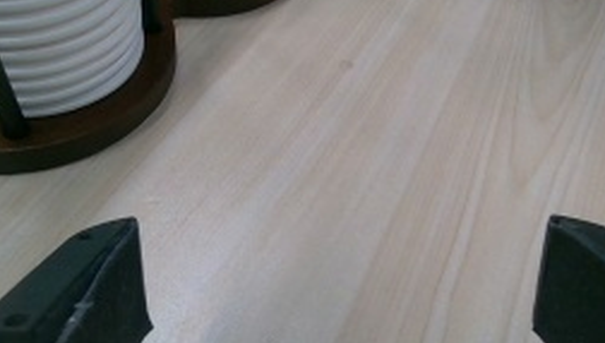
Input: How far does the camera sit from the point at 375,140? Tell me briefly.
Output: Looking through the camera, the point at 375,140 is about 0.194 metres away.
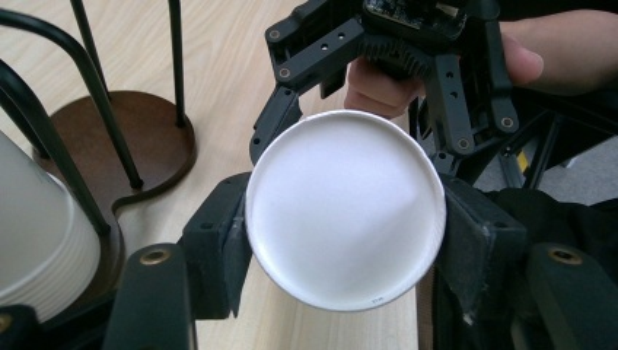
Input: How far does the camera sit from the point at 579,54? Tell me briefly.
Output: Looking through the camera, the point at 579,54 is about 0.290 metres away.
